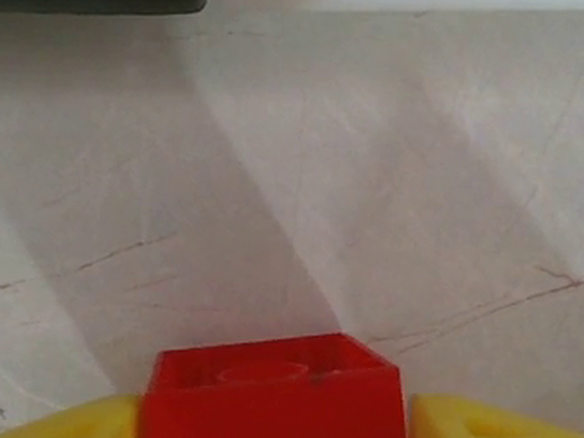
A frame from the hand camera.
Q: how far away is the spot at pixel column 90, row 167 from the camera in this shot
Answer in inches. Leave out the unit.
A: 4.5
Q: The spot at pixel column 20, row 142 is how far from the camera? Answer in inches. Leave out the unit.
A: 4.5
Q: distance from camera to the spot at pixel column 581, row 108? Answer in inches. Leave out the unit.
A: 5.0
Q: From the camera's point of view, is the spot at pixel column 88, row 121 more than 7 in away? Reply YES or NO.
A: NO
Q: I want to know how far the spot at pixel column 277, row 121 is from the camera. Answer in inches. Leave out the unit.
A: 4.7
